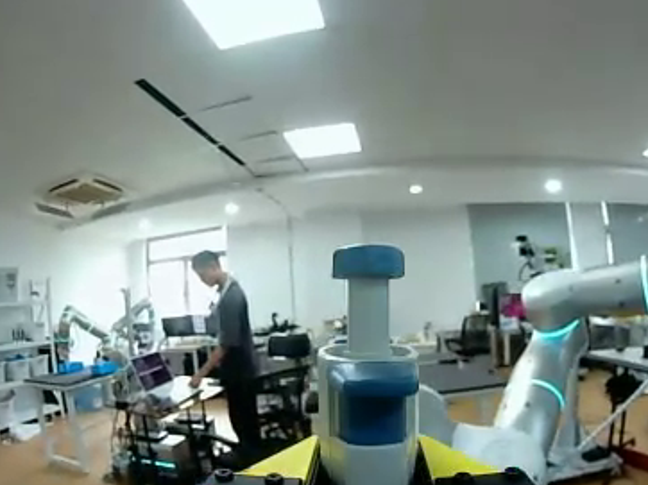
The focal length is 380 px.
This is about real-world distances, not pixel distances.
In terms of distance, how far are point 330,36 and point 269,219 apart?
3.823 metres

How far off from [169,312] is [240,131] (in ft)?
12.595

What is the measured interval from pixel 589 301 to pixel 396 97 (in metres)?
2.385

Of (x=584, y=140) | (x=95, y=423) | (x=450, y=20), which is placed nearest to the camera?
(x=450, y=20)

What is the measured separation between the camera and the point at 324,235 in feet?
17.836

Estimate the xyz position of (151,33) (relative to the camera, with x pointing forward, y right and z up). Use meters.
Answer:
(1.619, -0.914, 1.115)

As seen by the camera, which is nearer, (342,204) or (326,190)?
(326,190)

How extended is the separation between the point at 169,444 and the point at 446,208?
15.051 feet

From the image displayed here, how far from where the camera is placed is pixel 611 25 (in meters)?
1.436

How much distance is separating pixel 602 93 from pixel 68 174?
15.303 ft

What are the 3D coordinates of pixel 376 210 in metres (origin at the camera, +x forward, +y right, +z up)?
(5.396, 0.746, 0.466)

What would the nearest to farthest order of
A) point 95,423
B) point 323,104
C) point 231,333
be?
1. point 231,333
2. point 323,104
3. point 95,423

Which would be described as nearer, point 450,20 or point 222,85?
point 450,20

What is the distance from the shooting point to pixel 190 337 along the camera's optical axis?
5631mm

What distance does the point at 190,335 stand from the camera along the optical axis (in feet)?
18.476

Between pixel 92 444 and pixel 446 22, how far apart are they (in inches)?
171.34

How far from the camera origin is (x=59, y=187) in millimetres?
3291

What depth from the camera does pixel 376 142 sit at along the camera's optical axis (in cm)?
340.7

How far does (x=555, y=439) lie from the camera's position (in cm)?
197.7

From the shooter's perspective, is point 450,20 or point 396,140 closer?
point 450,20

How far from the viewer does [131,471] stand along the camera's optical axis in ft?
7.442

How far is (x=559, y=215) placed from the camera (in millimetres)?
5029

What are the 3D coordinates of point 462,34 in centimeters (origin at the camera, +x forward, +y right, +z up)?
(183.6, 73.8, 121.7)
